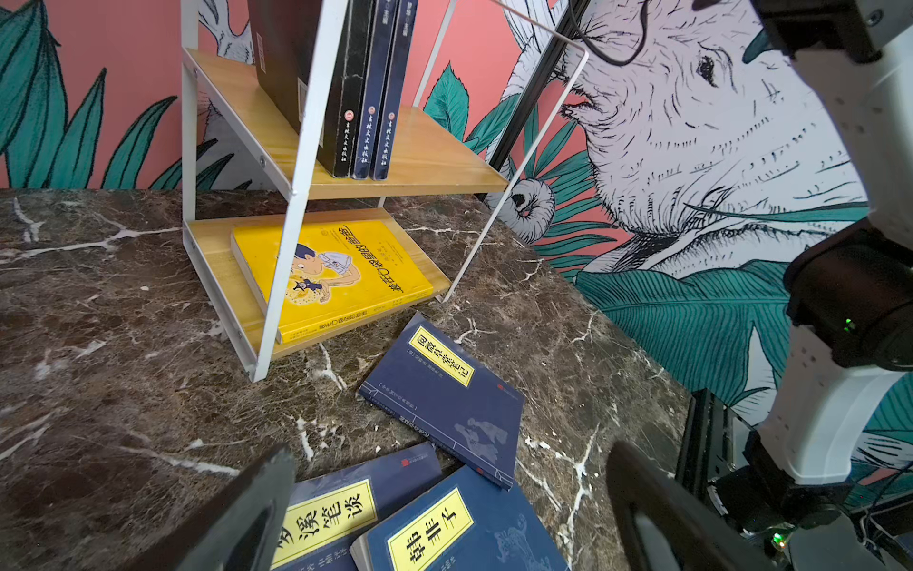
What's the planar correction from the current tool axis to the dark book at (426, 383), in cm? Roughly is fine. left: 2 cm, down: 19 cm
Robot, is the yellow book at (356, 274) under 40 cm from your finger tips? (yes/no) yes
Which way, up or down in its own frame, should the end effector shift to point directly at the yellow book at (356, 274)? down
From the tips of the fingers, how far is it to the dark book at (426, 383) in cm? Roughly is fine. ~30 cm
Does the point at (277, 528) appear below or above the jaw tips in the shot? below
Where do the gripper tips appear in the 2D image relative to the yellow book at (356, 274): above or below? below
